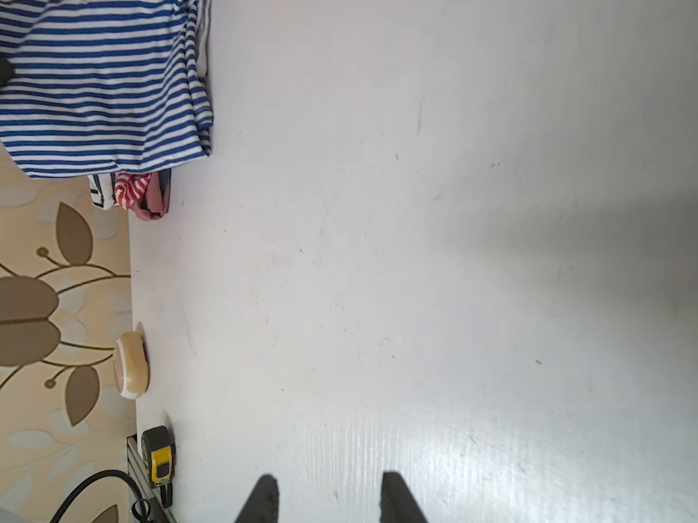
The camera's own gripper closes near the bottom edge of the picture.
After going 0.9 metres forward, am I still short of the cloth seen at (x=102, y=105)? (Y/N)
N.

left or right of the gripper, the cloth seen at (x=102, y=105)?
Left.

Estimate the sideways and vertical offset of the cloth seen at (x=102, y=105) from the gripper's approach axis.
Left: 0.234 metres, then up: 0.083 metres.

